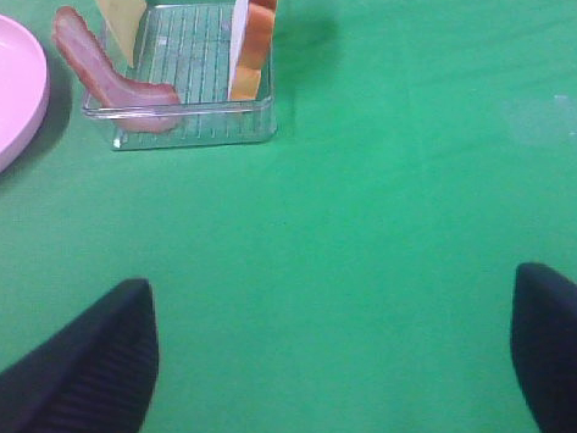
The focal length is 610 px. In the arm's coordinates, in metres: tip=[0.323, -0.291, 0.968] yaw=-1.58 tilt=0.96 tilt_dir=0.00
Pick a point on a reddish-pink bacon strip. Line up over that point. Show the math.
Reddish-pink bacon strip: at (109, 85)
Going straight down, the gripper lands: below the image
Error right in the image ≈ -0.149 m
Error up in the image ≈ 0.248 m
Image right, in the arm's axes = (cos(yaw), sin(yaw)) = (cos(-1.58), sin(-1.58)) = (-0.009, -1.000)
Image up, in the arm's axes = (-sin(yaw), cos(yaw)) = (1.000, -0.009)
Move = error right × image right + error up × image up = -0.149 × (-0.009, -1.000) + 0.248 × (1.000, -0.009) = (0.249, 0.147) m
Target = tip + move = (0.323, -0.291) + (0.249, 0.147) = (0.572, -0.144) m
Distance to move = √(0.249² + 0.147²) = 0.289 m
Already lined up (within 0.02 m)? 0.289 ≥ 0.02, so no
